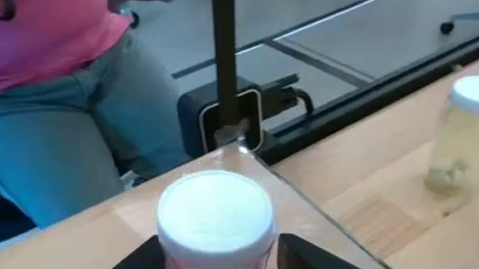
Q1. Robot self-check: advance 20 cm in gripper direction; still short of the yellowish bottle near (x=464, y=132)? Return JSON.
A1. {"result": false}

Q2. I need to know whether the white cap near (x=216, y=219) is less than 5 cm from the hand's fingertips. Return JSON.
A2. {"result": true}

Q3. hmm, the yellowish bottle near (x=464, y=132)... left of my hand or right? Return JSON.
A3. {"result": "right"}

